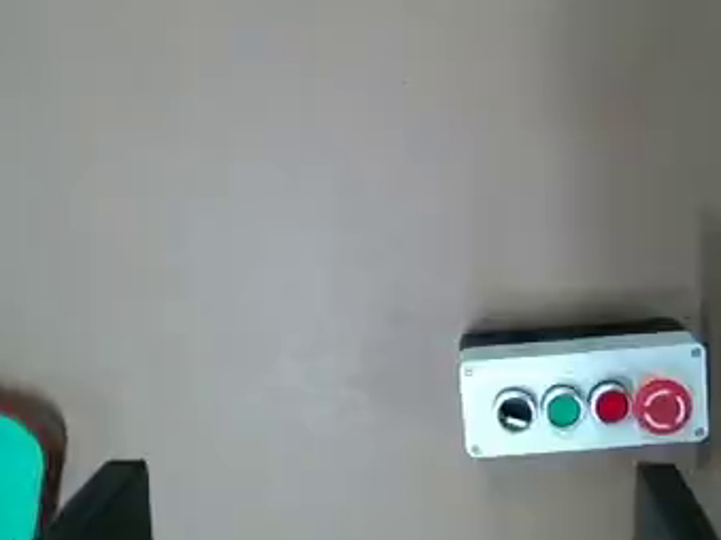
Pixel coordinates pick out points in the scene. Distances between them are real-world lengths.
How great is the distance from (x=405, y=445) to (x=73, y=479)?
0.893 ft

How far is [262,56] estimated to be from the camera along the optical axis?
61.5cm

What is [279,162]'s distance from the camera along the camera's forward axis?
2.066ft

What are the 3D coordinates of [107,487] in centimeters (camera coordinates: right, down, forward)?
(-3.8, 3.3, 13.3)

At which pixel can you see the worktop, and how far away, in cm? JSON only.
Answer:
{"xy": [398, 7], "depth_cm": 59.4}

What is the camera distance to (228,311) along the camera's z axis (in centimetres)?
66.0

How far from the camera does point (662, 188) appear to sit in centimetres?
59.7

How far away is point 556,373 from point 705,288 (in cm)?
14.4

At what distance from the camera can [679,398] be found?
0.543 metres

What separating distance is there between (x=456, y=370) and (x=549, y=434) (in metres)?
0.100

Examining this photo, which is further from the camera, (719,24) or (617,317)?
(617,317)

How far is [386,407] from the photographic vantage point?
2.165ft

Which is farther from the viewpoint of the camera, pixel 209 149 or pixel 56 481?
pixel 56 481

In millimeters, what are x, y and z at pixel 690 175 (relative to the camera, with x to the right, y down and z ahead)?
(246, -70, 592)

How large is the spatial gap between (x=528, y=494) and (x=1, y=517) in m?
0.427

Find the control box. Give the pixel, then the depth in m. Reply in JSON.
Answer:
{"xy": [585, 392], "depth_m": 0.566}

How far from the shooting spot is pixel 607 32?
1.899ft

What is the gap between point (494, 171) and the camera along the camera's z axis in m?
0.610

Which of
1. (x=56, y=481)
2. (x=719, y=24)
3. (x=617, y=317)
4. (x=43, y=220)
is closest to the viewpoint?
(x=719, y=24)
